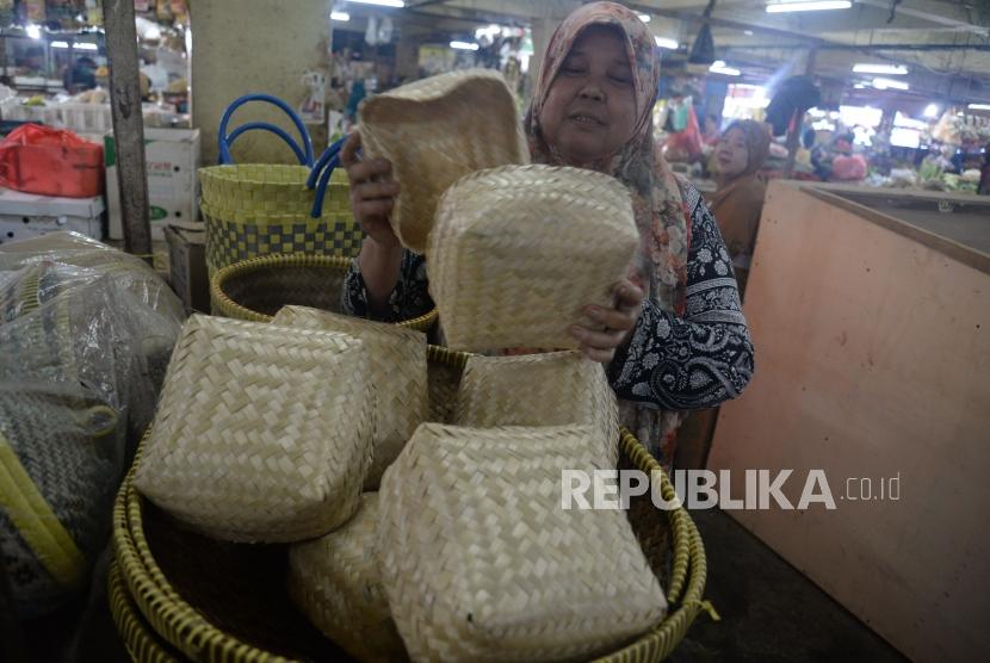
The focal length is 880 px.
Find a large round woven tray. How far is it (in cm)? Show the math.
Position in the image: (286, 287)
Endpoints: (210, 283), (434, 309)
Size in pixels = sqrt((434 - 210)^2 + (309 - 283)^2) = 226 px
True size: about 35.9 cm
Depth = focal length * true size / size in pixels = 880 * 35.9 / 226 = 139.8 cm
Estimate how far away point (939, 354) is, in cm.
163.0
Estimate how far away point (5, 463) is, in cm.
82.8
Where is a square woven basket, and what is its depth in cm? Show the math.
Position in the image: (528, 254)
Endpoints: (438, 307), (629, 197)
Size in pixels = sqrt((629 - 438)^2 + (307 - 197)^2) = 220 px
True size: about 23.1 cm
Depth = focal length * true size / size in pixels = 880 * 23.1 / 220 = 92.4 cm
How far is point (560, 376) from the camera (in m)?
1.049
